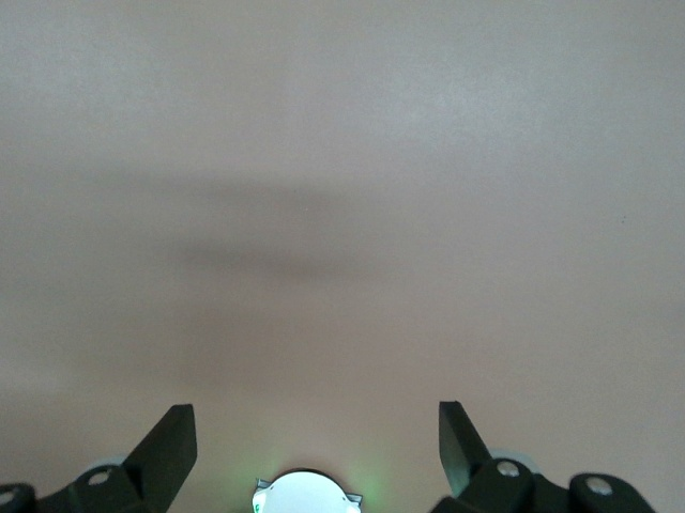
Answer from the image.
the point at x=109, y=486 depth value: 9.9 cm
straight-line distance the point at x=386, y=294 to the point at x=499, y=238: 17.6 cm
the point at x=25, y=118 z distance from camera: 57.7 cm
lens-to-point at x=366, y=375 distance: 65.0 cm
